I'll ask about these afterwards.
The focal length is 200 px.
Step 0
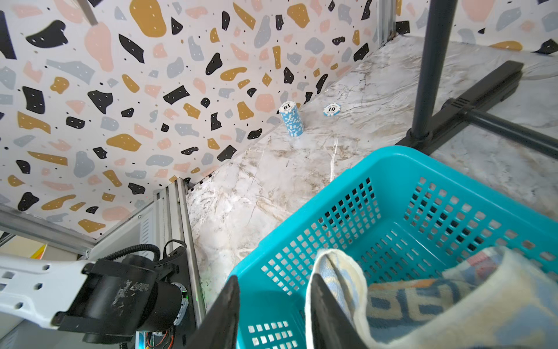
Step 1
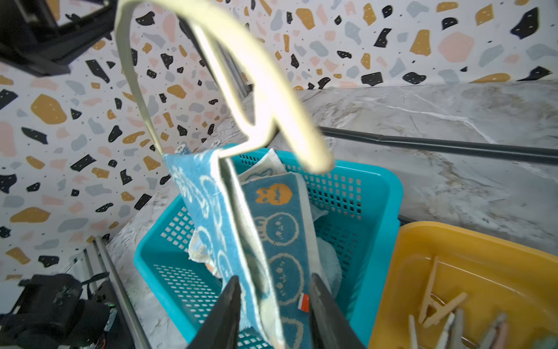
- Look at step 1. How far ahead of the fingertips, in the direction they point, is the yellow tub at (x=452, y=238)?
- about 10.4 centimeters
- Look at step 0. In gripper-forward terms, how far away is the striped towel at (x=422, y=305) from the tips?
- about 5.1 centimeters
